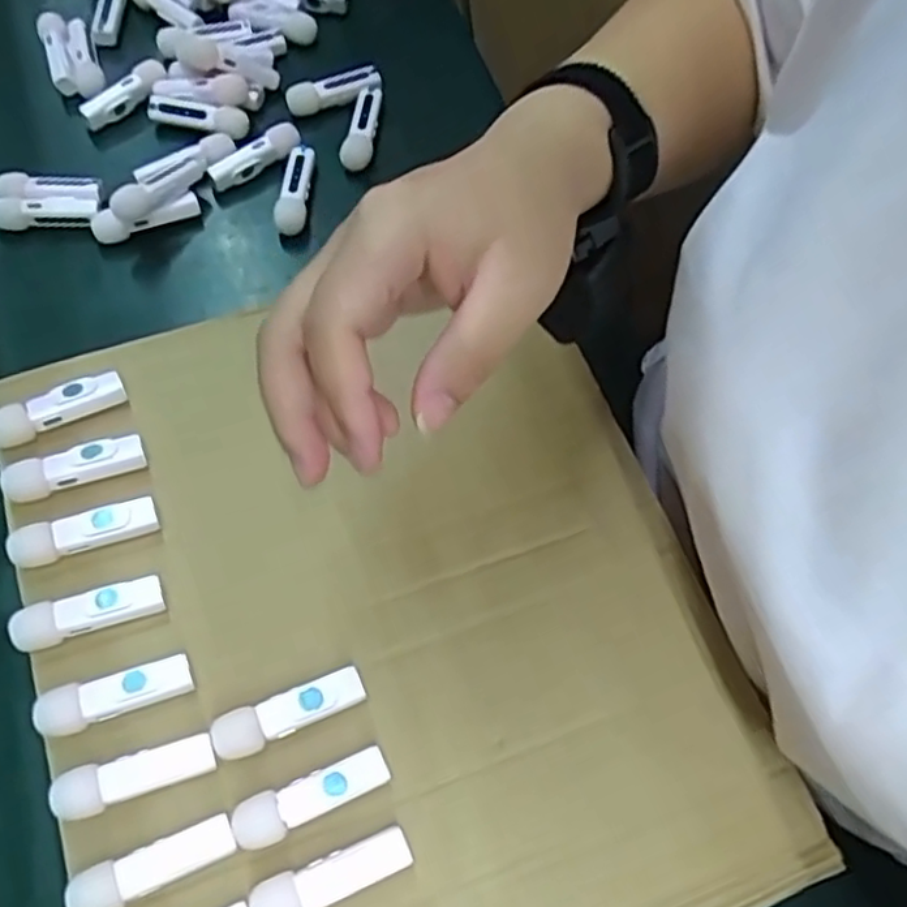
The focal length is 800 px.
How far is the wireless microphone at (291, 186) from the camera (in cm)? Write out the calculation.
Edges: (301, 145), (287, 237)
Actual size across the view ≈ 6.0 cm
Size in pixels = √((301 - 287)² + (237 - 145)²) = 93 px
Distance from the camera = focal length × actual size / size in pixels = 800 × 6.0 / 93 = 51.6 cm
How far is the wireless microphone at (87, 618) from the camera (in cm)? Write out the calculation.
Edges: (9, 635), (161, 588)
Actual size across the view ≈ 7.1 cm
Size in pixels = √((161 - 9)² + (635 - 588)²) = 159 px
Distance from the camera = focal length × actual size / size in pixels = 800 × 7.1 / 159 = 35.7 cm
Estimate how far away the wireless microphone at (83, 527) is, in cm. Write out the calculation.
Edges: (6, 552), (157, 514)
Actual size across the view ≈ 7.2 cm
Size in pixels = √((157 - 6)² + (552 - 514)²) = 156 px
Distance from the camera = focal length × actual size / size in pixels = 800 × 7.2 / 156 = 36.9 cm
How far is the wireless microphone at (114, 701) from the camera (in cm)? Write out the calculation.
Edges: (32, 721), (190, 669)
Actual size across the view ≈ 7.1 cm
Size in pixels = √((190 - 32)² + (721 - 669)²) = 166 px
Distance from the camera = focal length × actual size / size in pixels = 800 × 7.1 / 166 = 34.2 cm
